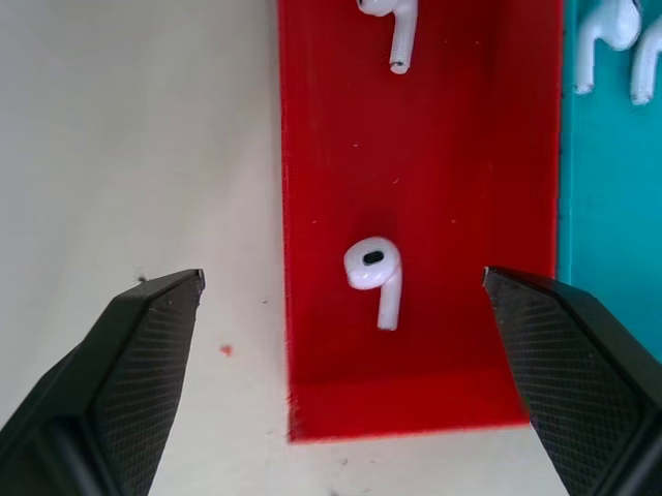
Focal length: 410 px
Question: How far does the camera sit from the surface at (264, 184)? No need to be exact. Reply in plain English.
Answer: Depth: 16 centimetres.

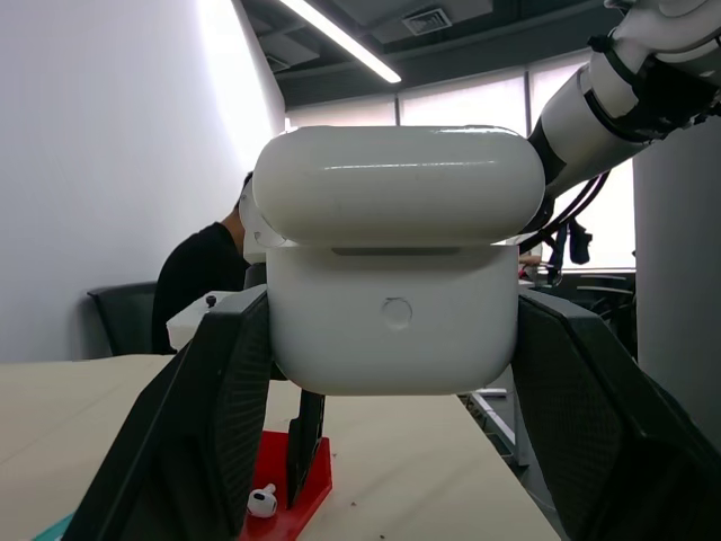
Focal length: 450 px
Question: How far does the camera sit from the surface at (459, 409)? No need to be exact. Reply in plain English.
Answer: Depth: 47 centimetres.

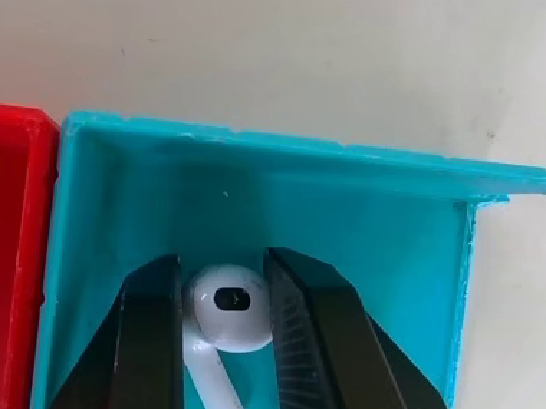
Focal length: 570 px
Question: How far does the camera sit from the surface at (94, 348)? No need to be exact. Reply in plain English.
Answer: Depth: 7 centimetres.

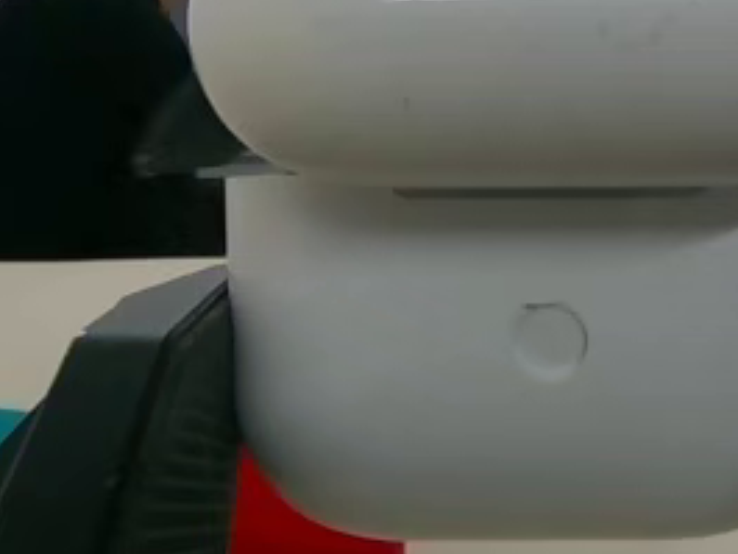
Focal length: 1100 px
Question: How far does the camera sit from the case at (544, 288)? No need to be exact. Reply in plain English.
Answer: Depth: 8 centimetres.

